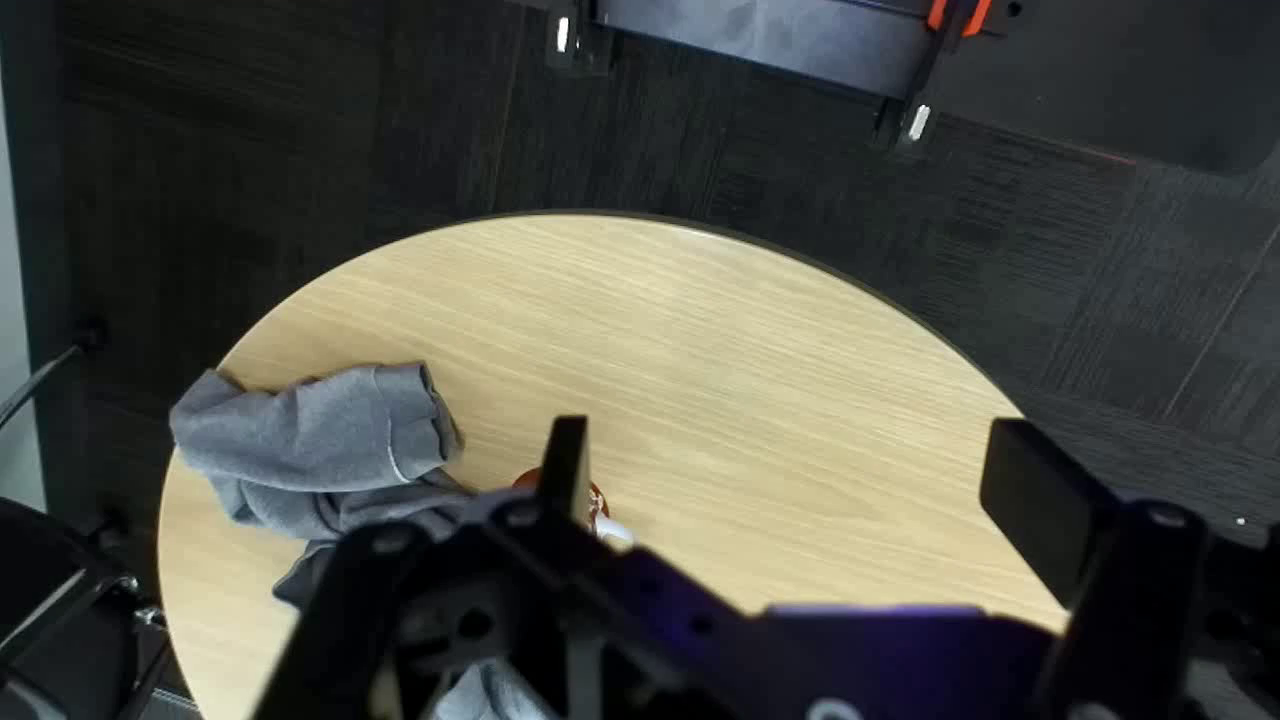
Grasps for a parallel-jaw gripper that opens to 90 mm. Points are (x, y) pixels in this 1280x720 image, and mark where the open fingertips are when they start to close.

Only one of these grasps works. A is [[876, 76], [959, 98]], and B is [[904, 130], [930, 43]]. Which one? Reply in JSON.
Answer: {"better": "A", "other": "finger_hits_object"}

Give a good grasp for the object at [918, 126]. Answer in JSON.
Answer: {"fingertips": [[884, 99], [949, 115]]}

